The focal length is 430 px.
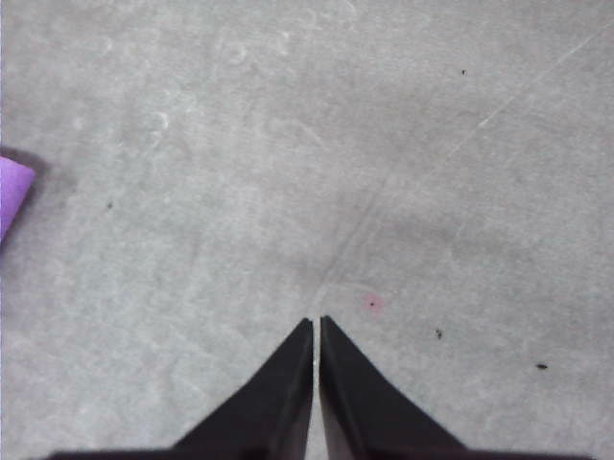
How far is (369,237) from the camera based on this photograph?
9.35 inches

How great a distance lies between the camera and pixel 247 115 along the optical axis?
0.254 metres

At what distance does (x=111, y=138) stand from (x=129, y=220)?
0.170 ft

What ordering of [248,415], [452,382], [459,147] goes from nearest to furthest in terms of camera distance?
[248,415] < [452,382] < [459,147]

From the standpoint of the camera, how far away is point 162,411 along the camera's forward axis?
0.738 feet

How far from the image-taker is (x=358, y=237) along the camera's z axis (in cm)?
23.8

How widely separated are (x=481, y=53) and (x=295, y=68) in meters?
0.109

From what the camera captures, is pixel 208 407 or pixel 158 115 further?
pixel 158 115

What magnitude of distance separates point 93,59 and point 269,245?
15.9 centimetres

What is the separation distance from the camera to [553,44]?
0.834 feet

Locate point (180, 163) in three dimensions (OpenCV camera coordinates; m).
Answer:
(-0.077, -0.038, 0.250)

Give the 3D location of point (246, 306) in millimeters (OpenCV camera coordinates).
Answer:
(-37, 42, 233)

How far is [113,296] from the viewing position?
0.237 metres

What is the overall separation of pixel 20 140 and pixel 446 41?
25.8 cm

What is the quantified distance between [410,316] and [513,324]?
53mm

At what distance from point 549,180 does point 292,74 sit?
0.157m

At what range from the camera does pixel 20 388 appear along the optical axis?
0.755ft

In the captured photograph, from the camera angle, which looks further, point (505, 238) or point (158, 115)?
point (158, 115)

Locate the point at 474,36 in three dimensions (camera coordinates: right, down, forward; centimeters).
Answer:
(9.4, -11.3, 25.8)

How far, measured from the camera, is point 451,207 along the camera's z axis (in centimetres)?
23.8

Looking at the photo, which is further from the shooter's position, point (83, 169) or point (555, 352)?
point (83, 169)

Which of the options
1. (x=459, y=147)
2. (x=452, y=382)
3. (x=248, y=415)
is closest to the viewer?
(x=248, y=415)

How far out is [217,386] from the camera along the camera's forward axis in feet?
0.742
